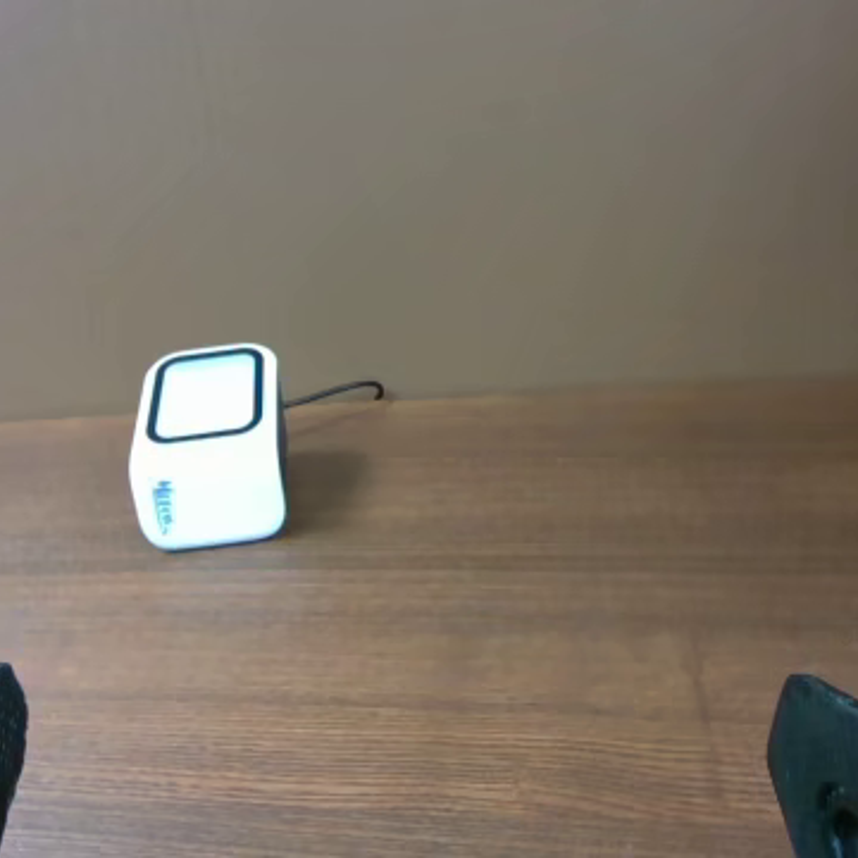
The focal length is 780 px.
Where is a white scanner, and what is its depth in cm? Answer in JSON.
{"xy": [206, 449], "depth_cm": 45.4}
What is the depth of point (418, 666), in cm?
36.0
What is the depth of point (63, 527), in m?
0.512
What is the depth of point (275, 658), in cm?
37.6
